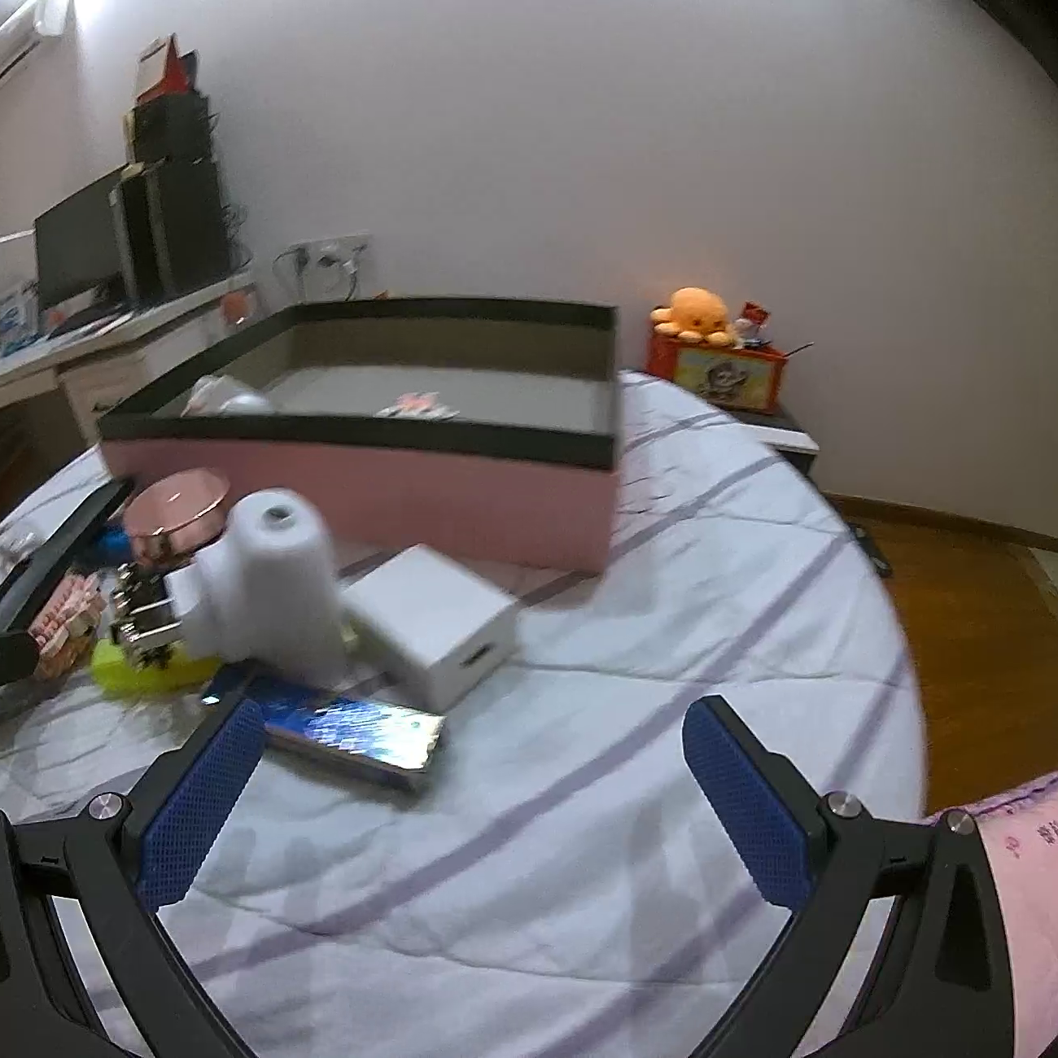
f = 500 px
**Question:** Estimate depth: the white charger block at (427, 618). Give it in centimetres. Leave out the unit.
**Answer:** 15.1

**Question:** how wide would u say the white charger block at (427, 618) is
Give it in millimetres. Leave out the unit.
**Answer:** 51

